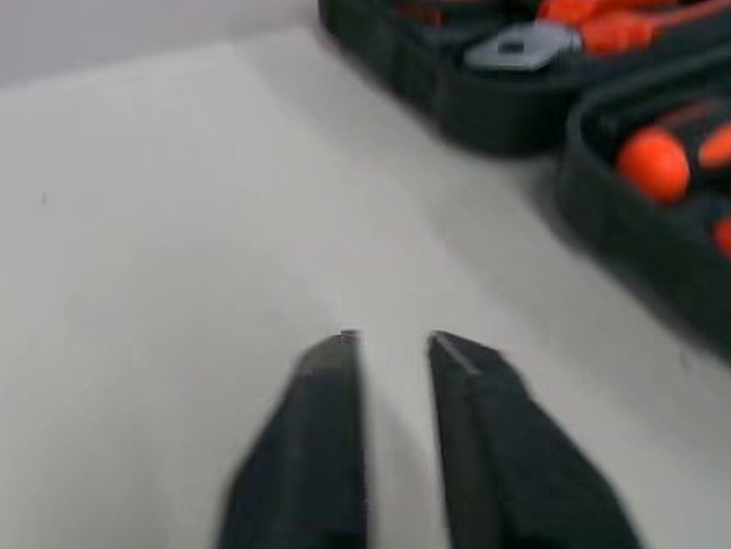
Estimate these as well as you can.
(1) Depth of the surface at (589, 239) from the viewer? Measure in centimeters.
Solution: 18.5
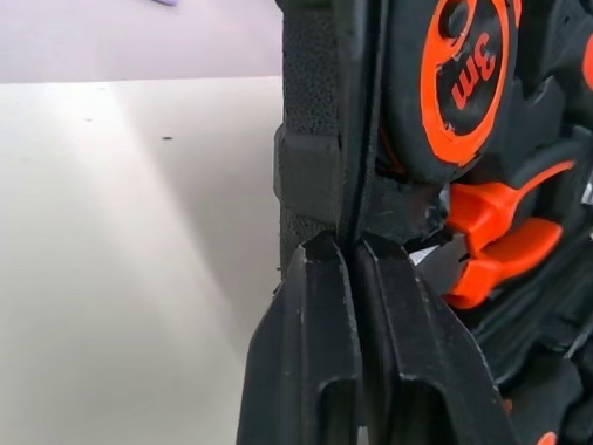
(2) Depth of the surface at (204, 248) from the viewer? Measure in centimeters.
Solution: 18.0
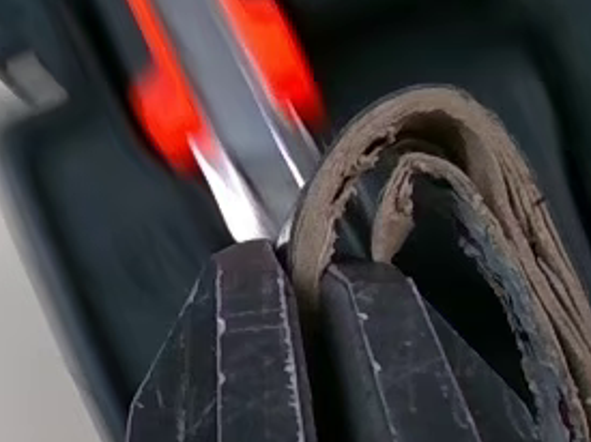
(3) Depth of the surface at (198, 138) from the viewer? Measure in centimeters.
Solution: 12.8
